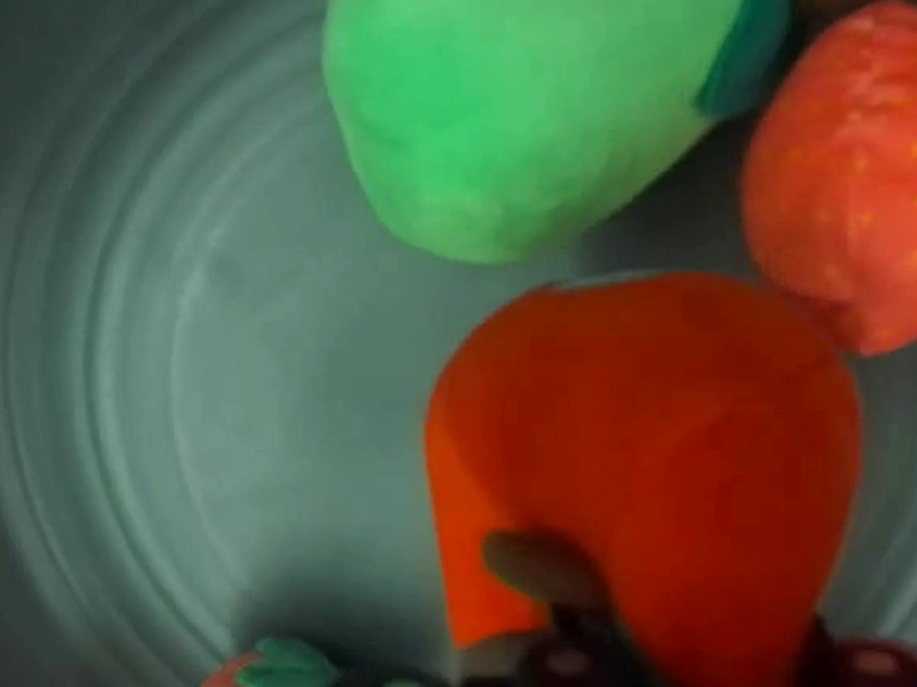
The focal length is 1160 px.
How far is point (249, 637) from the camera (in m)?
0.281
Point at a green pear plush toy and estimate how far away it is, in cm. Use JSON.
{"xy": [559, 21], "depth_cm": 17.0}
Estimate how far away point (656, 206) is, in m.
0.234
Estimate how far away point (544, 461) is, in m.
0.151
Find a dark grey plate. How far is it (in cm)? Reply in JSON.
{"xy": [165, 337], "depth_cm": 25.4}
